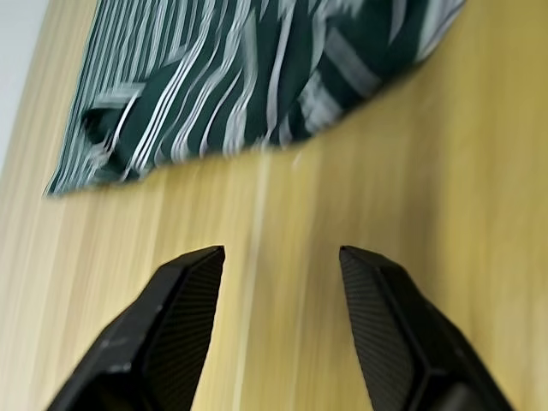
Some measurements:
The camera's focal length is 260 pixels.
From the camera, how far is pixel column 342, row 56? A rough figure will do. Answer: Approximately 12 cm
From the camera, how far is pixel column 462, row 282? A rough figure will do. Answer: Approximately 9 cm
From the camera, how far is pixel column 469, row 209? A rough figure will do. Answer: Approximately 10 cm
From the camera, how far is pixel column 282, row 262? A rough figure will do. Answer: Approximately 13 cm
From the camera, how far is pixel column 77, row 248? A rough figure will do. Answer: Approximately 26 cm
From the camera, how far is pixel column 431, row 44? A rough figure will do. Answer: Approximately 11 cm
